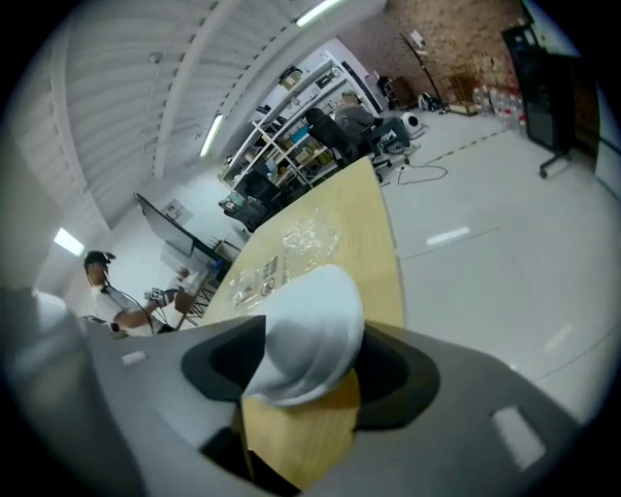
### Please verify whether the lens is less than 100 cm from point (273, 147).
No.

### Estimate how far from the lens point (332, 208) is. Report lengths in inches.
Approx. 11.9 in.

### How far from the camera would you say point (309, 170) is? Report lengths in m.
Approx. 3.327 m.

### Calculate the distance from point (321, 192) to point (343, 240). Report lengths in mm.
Approx. 248 mm.

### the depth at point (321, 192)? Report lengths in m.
Approx. 0.412 m.

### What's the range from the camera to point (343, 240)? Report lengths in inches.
Approx. 8.3 in.

